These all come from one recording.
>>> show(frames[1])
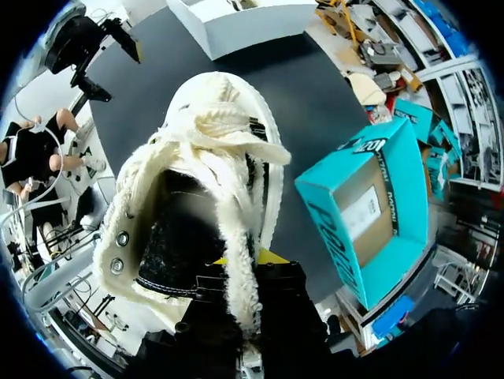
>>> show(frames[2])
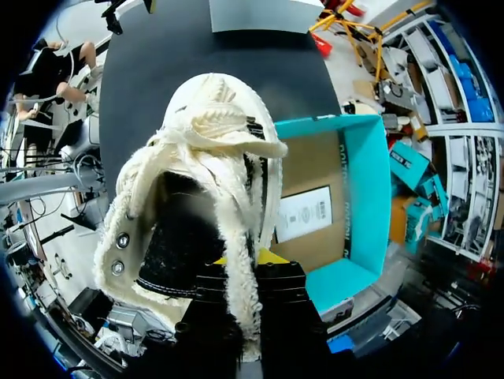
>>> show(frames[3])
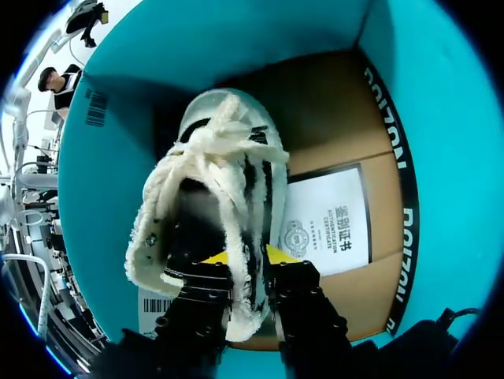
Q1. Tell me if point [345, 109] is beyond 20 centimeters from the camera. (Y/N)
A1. N.

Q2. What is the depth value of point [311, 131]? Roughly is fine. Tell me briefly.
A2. The z-distance from the camera to point [311, 131] is 16 centimeters.

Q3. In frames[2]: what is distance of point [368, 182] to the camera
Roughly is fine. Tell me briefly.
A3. The camera sees point [368, 182] at a depth of 32 centimeters.

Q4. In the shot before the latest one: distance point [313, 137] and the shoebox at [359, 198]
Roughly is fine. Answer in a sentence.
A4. In the real scene, point [313, 137] and the shoebox at [359, 198] are separated by 19 centimeters, point to point.

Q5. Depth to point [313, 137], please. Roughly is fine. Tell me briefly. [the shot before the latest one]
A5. The camera sees point [313, 137] at a depth of 38 centimeters.

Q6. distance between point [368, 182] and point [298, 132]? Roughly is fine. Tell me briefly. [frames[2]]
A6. distance from point [368, 182] to point [298, 132] is roughly 20 centimeters

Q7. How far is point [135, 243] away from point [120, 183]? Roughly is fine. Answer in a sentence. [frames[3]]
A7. The vector from point [135, 243] to point [120, 183] has a length of 6 centimeters.

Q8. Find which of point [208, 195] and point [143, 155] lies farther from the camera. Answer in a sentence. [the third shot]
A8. Depth comparison of point [208, 195] and point [143, 155]: the farther is point [143, 155].

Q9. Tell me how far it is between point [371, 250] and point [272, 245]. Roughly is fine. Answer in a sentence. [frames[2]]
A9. Measured point to point, point [371, 250] and point [272, 245] are 27 centimeters apart.

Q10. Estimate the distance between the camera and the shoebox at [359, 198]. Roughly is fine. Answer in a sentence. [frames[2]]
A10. The distance from the camera to the shoebox at [359, 198] comes out to 35 centimeters.

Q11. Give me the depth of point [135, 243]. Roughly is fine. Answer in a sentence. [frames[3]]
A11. From where the picture was taken, point [135, 243] is about 8 centimeters away.

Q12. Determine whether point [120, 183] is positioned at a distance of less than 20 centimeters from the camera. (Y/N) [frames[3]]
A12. Y.

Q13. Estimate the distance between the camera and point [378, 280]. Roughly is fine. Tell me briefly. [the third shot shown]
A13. The camera is separated from point [378, 280] by 13 centimeters.

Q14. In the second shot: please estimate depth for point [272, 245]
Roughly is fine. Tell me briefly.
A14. The range from the camera to point [272, 245] is 40 centimeters.

